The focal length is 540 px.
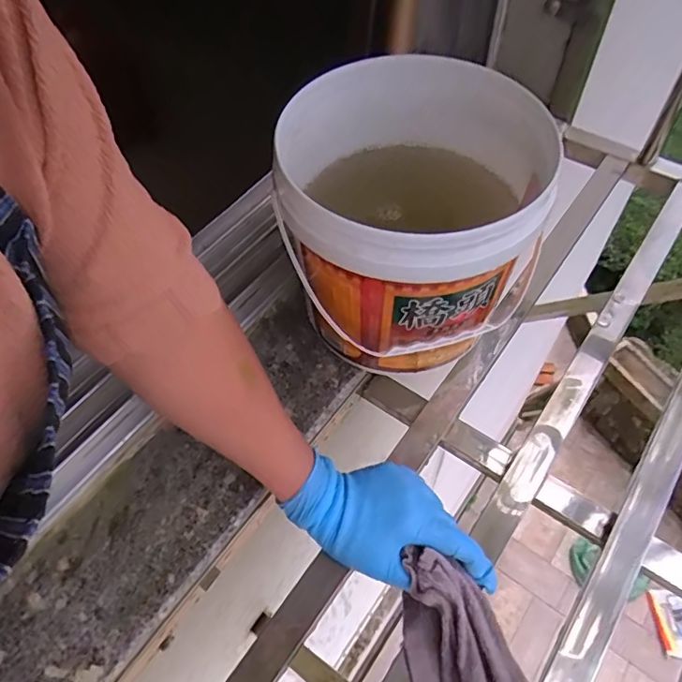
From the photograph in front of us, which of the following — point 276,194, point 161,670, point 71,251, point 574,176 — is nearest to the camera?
point 71,251

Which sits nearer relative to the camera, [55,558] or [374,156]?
[55,558]

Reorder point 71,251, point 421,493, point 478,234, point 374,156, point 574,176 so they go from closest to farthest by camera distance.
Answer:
point 71,251 < point 478,234 < point 421,493 < point 374,156 < point 574,176

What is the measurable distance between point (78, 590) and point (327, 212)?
0.347m

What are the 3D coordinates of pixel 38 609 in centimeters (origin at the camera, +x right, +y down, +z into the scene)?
(-23.1, 20.5, 41.4)

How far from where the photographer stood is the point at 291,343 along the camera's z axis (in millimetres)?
539

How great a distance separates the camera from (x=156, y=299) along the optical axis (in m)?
0.321

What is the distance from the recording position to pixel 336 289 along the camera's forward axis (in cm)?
42.7

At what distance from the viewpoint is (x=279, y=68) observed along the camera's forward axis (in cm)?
96.2

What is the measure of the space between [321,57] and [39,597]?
2.744 feet

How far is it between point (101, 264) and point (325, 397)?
0.881 feet

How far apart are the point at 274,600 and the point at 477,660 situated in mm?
509

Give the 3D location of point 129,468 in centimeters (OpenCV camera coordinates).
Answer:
(-18.5, 11.2, 47.4)

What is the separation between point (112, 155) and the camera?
0.271 meters

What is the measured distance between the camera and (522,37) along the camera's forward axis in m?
0.722

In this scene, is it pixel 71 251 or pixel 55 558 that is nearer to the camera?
pixel 71 251

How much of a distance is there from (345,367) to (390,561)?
0.598ft

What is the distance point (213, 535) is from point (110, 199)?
0.936 feet

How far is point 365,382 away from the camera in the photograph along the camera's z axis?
21.62 inches

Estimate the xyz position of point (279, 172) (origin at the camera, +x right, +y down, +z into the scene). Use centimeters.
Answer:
(-4.4, -12.1, 38.9)

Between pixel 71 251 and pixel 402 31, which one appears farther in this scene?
pixel 402 31

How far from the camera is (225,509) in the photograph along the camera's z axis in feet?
1.485

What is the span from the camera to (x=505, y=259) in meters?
0.368
